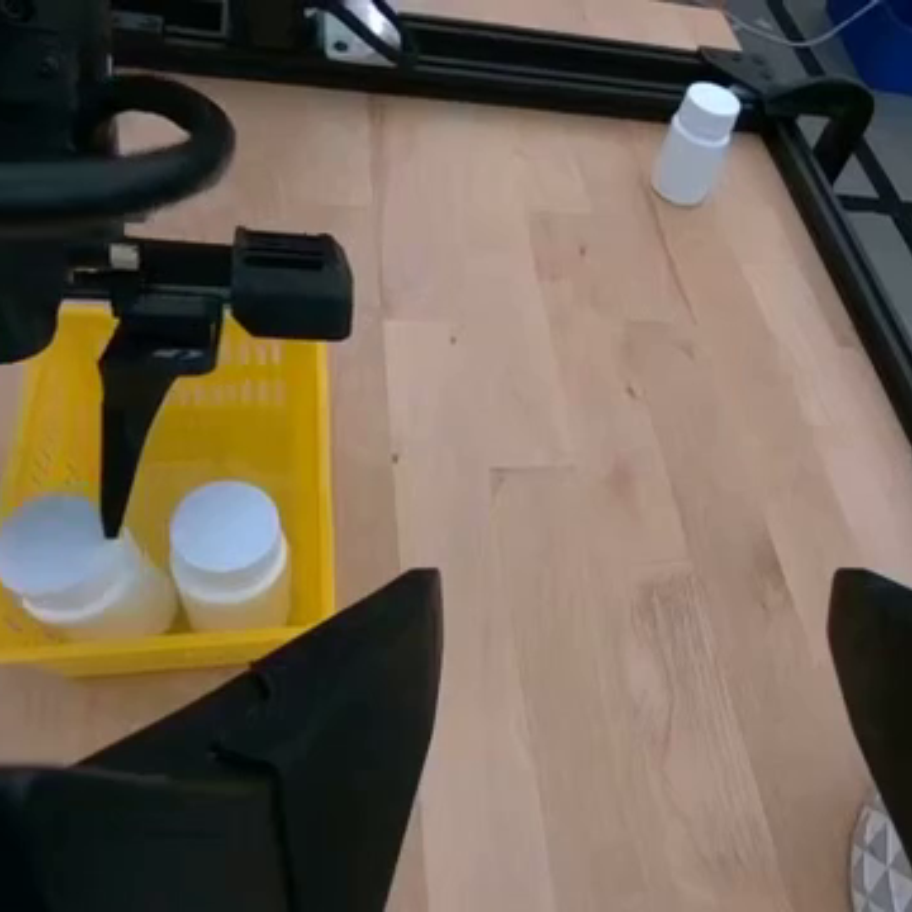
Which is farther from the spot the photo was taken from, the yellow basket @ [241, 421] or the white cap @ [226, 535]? The yellow basket.
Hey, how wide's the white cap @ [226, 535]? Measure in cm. 3.6 cm.
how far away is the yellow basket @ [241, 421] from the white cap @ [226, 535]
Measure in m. 0.120 m.
